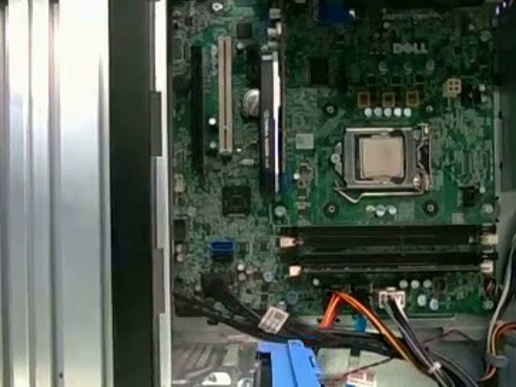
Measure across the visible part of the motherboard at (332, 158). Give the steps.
Physical size ≈ 20.8 cm
Endpoints: (331, 291), (335, 12)
Apparent size = √((335 - 331)² + (291 - 12)²) = 279 px
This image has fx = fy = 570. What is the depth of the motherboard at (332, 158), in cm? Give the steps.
Distance = focal length · physical size / apparent size = 570 · 20.8 / 279 = 42.5 cm
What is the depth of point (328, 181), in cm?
42.4
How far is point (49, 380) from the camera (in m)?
0.45
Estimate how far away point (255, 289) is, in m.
0.42
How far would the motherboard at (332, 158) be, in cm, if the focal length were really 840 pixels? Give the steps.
Distance = focal length · physical size / apparent size = 840 · 20.8 / 279 = 62.6 cm
